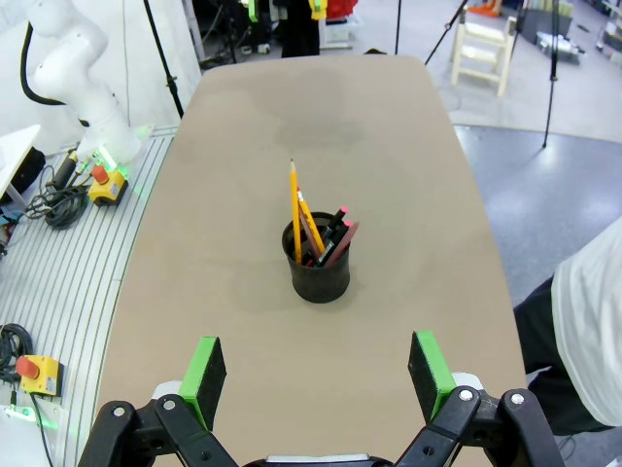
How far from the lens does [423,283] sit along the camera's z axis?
19.13 inches

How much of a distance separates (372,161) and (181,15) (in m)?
1.728

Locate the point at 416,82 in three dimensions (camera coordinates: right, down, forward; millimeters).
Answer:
(256, -397, 777)

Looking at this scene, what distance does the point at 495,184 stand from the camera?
71.49 inches

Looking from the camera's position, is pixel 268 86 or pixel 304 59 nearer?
pixel 268 86

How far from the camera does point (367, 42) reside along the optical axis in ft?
9.129

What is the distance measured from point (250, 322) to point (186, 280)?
5.04 inches

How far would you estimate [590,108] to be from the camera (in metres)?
2.236

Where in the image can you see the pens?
[318, 234]

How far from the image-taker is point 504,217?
168.4 cm

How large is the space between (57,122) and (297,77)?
165.4 cm

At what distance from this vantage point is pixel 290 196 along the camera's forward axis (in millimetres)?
596

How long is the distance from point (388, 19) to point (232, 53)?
1.801m

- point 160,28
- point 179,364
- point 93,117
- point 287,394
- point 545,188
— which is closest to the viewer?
point 287,394

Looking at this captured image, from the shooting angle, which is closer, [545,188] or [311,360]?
[311,360]

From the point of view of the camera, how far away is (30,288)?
27.08 inches

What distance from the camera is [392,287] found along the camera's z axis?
19.14 inches

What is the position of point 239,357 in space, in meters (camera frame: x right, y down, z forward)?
(-0.096, 0.150, 0.447)
